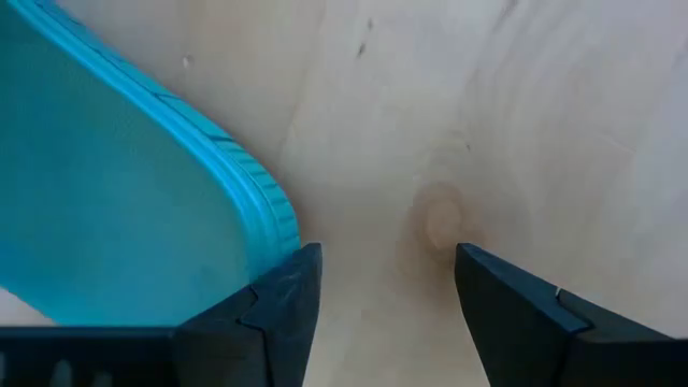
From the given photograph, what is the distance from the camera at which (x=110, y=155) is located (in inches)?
4.37

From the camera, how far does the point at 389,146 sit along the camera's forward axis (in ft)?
0.346

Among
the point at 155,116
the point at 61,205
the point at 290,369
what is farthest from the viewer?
the point at 61,205

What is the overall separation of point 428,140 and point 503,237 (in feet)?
0.117

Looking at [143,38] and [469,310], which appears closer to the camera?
[469,310]

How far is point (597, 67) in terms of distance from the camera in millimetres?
90

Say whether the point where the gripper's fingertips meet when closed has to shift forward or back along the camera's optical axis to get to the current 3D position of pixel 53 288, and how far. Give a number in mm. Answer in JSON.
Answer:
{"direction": "forward", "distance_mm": 20}

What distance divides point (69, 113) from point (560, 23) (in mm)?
148

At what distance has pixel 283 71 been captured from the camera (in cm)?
11.0

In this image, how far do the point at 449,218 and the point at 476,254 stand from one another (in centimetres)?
1.6

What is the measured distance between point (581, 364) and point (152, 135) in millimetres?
118

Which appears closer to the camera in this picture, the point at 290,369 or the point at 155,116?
the point at 290,369

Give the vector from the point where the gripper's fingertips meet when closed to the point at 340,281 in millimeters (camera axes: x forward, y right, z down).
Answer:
(5, -12, 8)

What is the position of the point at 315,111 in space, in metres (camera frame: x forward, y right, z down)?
(0.109, -0.010, -0.027)

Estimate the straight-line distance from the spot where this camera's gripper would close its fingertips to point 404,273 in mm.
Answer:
9

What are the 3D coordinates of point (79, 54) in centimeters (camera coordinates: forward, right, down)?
(10.0, -7.8, -4.2)

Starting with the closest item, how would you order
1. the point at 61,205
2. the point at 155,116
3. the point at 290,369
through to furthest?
the point at 290,369, the point at 155,116, the point at 61,205

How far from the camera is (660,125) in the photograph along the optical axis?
0.291ft

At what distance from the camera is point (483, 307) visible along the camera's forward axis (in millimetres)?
80

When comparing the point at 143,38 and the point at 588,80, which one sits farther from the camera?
the point at 143,38

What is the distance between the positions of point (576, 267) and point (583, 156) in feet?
0.102

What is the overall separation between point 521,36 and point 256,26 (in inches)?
3.12

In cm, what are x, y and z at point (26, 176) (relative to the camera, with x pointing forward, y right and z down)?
(11.9, -11.1, -0.7)

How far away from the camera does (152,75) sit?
0.122 metres

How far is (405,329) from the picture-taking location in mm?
111

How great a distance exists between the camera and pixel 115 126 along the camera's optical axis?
108mm

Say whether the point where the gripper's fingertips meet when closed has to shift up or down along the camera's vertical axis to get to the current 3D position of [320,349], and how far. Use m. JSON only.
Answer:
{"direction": "down", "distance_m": 0.033}
